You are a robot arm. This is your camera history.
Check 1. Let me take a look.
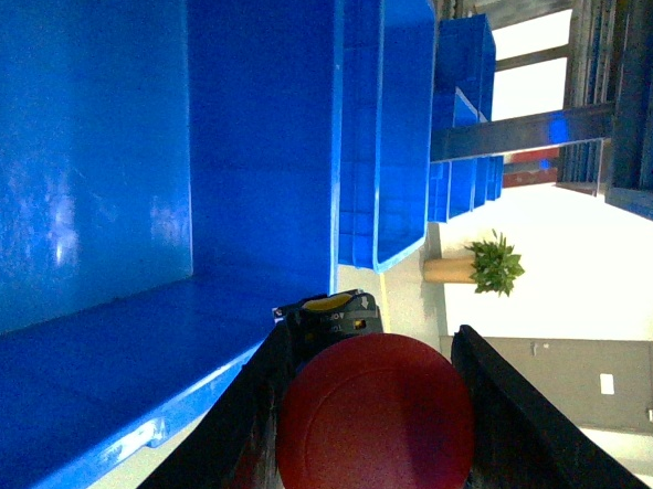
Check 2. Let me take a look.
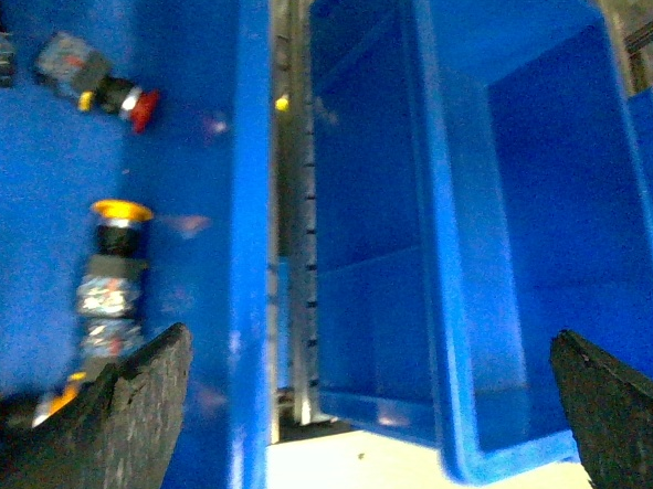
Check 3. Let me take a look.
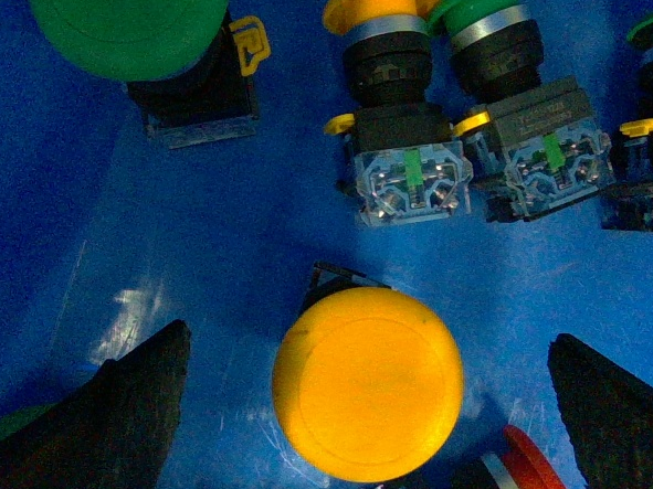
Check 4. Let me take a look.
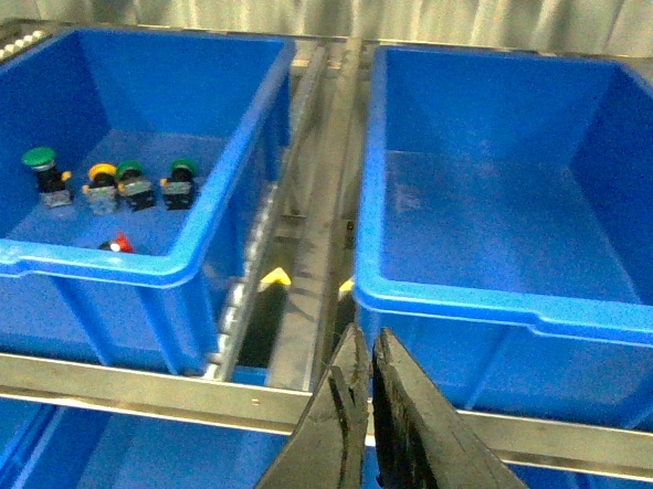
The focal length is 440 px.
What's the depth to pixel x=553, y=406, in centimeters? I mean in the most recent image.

38.5 cm

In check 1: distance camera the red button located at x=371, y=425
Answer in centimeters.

7.8 cm

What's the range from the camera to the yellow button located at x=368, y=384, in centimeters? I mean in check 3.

8.2 cm

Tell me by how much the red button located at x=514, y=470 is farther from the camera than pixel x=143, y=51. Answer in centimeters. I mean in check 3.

5.6 cm

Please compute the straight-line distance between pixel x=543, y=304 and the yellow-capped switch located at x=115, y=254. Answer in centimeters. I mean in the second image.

47.0 cm

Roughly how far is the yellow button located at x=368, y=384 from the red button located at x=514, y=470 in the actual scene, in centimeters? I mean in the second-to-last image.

9.1 cm

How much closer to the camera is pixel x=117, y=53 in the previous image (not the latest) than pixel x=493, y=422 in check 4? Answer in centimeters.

30.3 cm

